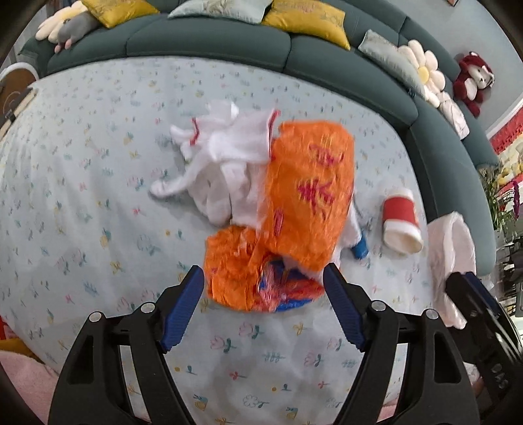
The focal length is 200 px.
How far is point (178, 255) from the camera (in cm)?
17.7
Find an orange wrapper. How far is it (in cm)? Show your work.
Location: (309, 183)
Edges: (264, 187), (350, 201)
Span in the image = sqrt((350 - 264)**2 + (201 - 187)**2) = 87 px
Physical span ~ 7.6 cm
Depth = focal length * physical span / span in the image = 200 * 7.6 / 87 = 17.5 cm
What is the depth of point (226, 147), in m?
0.177
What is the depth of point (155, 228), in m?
0.181
